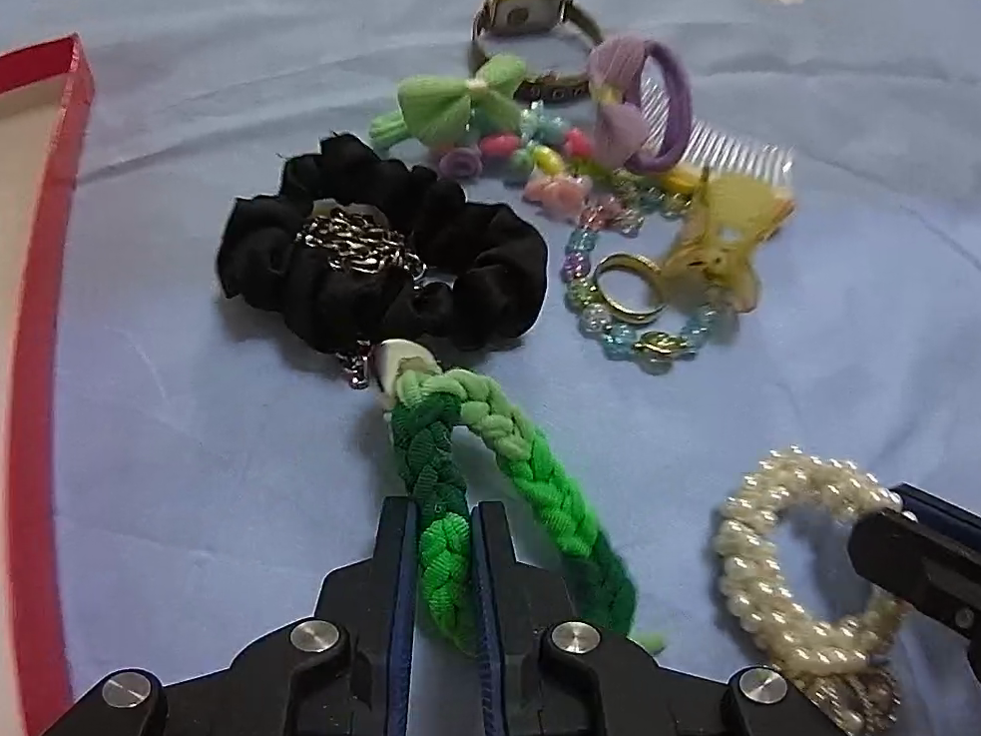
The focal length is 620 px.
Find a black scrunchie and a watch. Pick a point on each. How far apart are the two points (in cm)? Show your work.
Black scrunchie: pixel (488, 248), depth ≈ 15.8 cm
Watch: pixel (521, 5), depth ≈ 22.5 cm
Offset in the image plane ≈ 12.1 cm
Depth offset = 22.5 − 15.8 = 6.7 cm
Distance = √(offset in the image plane² + depth offset²) = √(12.1² + 6.7²) = 13.8 cm
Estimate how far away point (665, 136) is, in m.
0.184
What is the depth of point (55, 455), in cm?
13.6
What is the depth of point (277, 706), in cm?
6.5
